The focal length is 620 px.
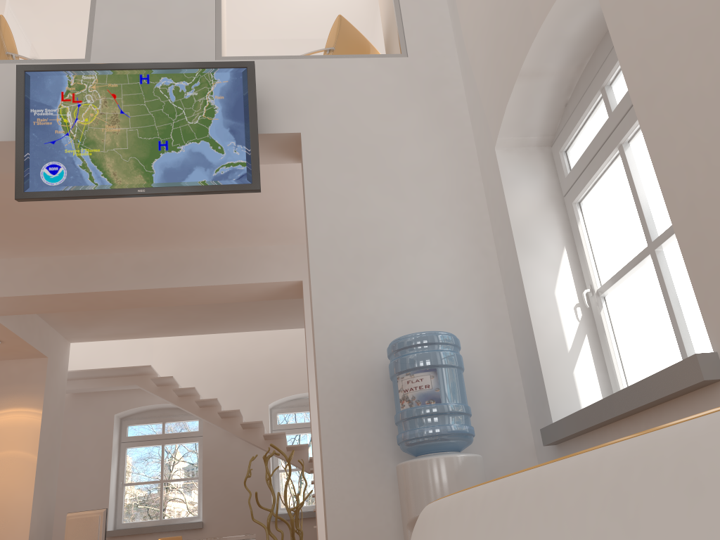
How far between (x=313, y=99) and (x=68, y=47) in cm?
166

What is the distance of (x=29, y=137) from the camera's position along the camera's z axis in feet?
11.9

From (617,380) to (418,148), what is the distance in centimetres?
185

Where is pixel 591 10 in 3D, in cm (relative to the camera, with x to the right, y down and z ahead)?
(106, -119, 285)

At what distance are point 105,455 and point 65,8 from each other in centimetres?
684

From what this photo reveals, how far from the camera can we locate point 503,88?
348cm

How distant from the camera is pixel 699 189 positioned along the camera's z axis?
6.13ft

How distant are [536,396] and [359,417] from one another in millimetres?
925

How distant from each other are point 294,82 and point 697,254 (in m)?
2.92

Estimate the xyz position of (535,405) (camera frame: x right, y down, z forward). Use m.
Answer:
(0.92, 0.71, 3.25)

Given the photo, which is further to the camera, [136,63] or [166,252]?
[166,252]

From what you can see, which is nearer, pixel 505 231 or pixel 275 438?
pixel 505 231

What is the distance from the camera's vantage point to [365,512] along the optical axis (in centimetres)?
310

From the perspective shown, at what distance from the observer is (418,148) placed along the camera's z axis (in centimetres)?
399

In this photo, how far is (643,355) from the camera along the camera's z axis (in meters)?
3.22

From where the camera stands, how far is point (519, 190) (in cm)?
357

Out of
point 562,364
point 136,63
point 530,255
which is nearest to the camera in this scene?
point 562,364

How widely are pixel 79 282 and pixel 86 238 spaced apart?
0.48m

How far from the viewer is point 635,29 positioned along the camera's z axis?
84.9 inches

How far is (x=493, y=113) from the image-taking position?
12.0 ft

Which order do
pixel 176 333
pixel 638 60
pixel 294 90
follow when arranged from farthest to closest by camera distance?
pixel 176 333 → pixel 294 90 → pixel 638 60

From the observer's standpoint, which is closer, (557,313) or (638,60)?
(638,60)

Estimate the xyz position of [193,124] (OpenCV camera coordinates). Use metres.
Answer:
(-1.00, -0.87, 3.73)
